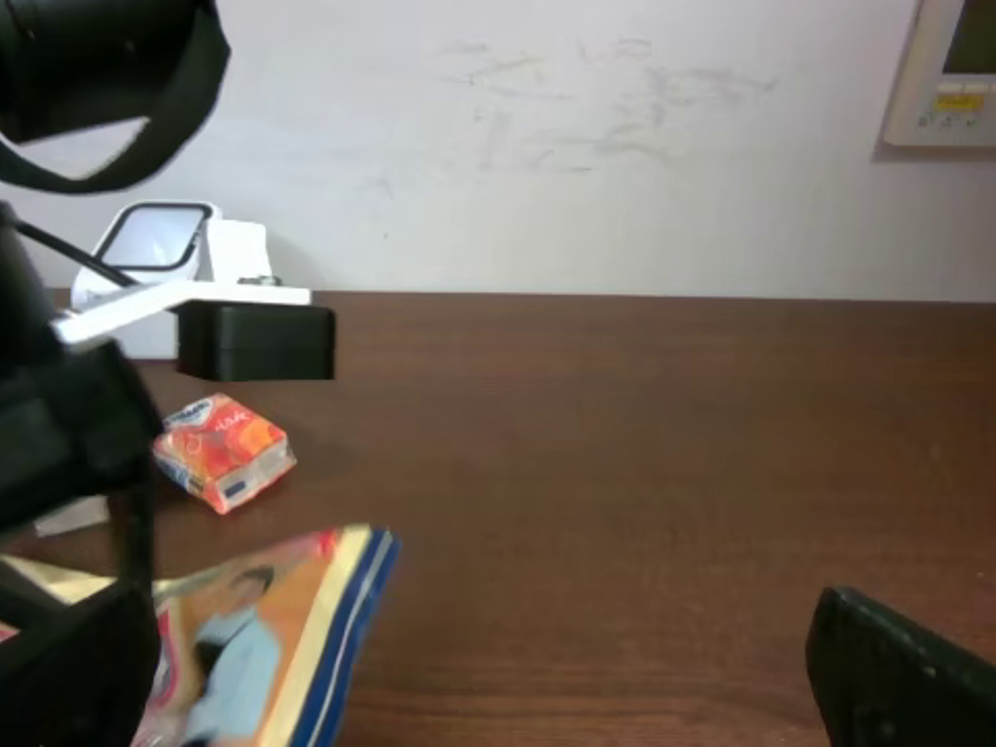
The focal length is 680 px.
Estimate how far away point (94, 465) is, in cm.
16.2
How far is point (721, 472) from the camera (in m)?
0.401
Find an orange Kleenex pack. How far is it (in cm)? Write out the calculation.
Location: (220, 449)
Edge pixels: (183, 487), (256, 414)
Size in the image = sqrt((256 - 183)^2 + (487 - 414)^2) = 103 px
Actual size: about 5.6 cm
Depth = focal length * actual size / size in the image = 680 * 5.6 / 103 = 37.0 cm
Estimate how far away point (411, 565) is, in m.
0.334
